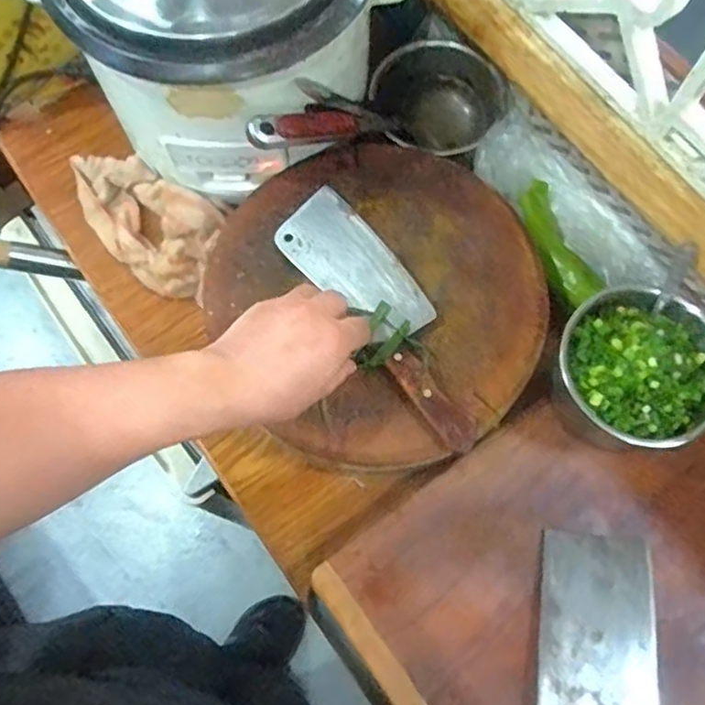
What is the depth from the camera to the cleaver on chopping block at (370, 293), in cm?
58.2
